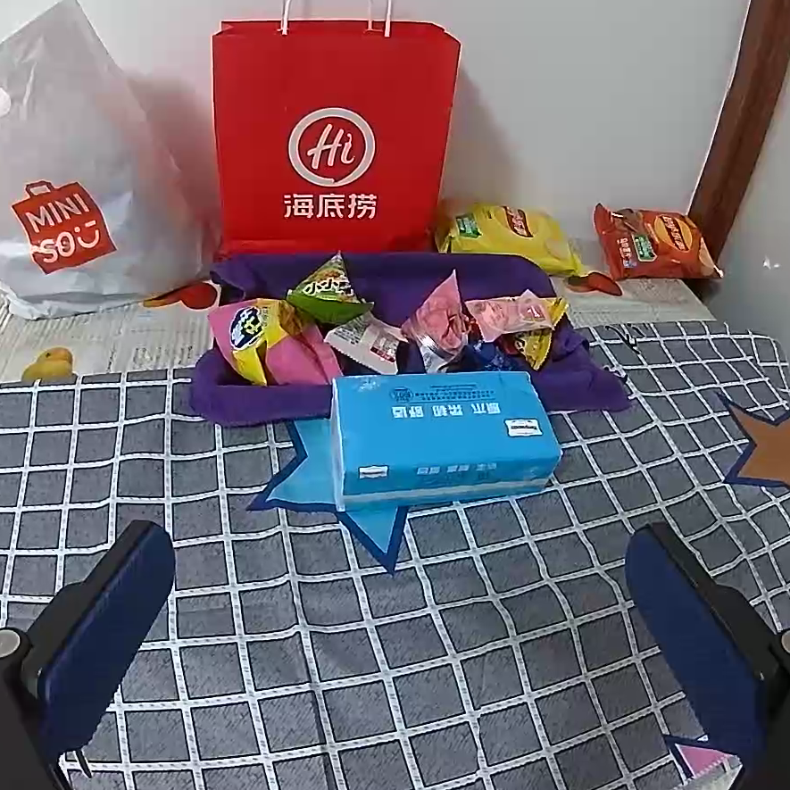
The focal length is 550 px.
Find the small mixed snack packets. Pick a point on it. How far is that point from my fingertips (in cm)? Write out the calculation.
Where the fingertips would meet: pixel (399, 512), depth ≈ 13.1 cm
Small mixed snack packets: pixel (373, 331), depth ≈ 48.7 cm
Forward = object depth − fingertip depth = 48.7 − 13.1 = 35.6 cm
Right of the fingertips ≈ -2.4 cm
Down from the fingertips ≈ -6.8 cm
Straight-line distance = √(forward² + right² + down²) = √(35.6² + (-2.4)² + (-6.8)²) = 36.3 cm
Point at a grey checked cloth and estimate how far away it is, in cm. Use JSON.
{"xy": [320, 643], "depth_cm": 30.5}
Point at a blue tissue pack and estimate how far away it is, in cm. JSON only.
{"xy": [441, 433], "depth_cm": 37.3}
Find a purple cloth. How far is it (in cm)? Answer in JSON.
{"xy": [578, 375], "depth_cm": 46.5}
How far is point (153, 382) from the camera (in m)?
0.444
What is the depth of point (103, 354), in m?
0.475
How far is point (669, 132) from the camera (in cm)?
66.4
